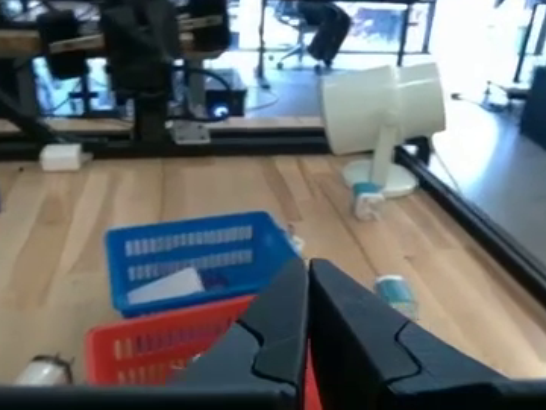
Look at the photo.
Q: Can you tell how far pixel (267,105) is from the camera? I need it in m.
A: 3.13 m
Q: Please determine whether pixel (481,99) is closer to the camera than pixel (440,178).
A: nope
Q: From this vantage point, how far off is pixel (513,94)? I need it in m.
A: 3.66 m
Q: is the camera less than 0.21 m away from pixel (9,283)
A: nope
Q: Pixel (436,11) — depth? I need it in m.
A: 4.20 m
